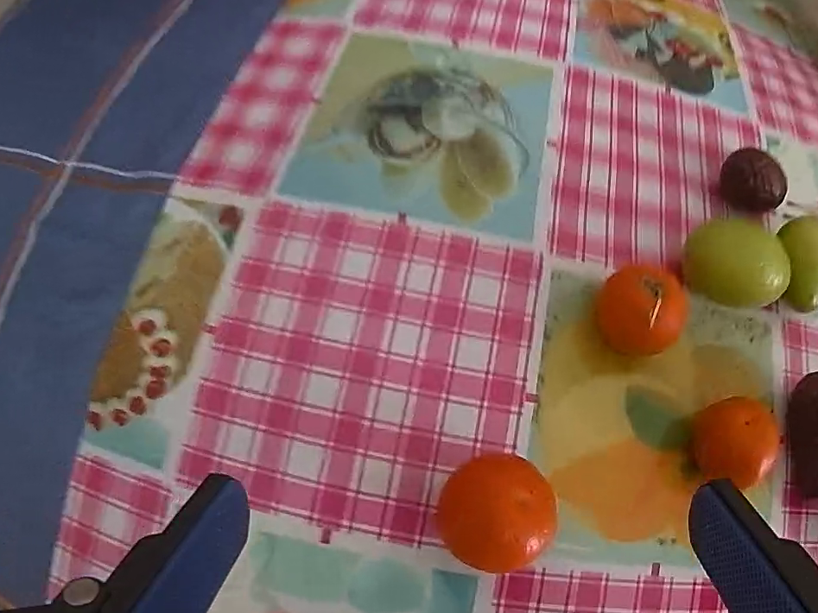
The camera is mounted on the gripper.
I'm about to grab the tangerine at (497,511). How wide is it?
roughly 4 centimeters
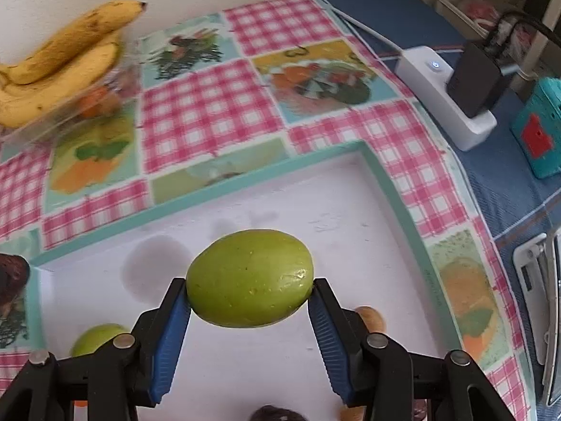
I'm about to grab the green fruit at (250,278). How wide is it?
roughly 5 centimeters
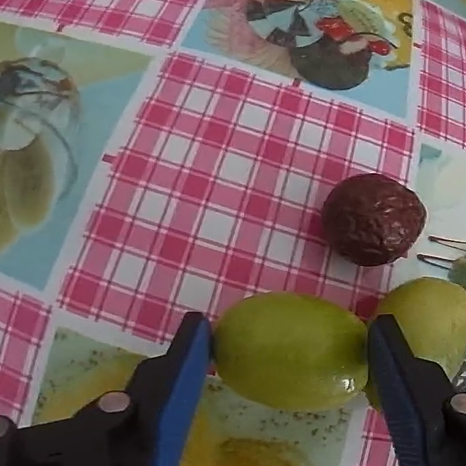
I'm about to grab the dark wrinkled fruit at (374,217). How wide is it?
roughly 4 centimeters
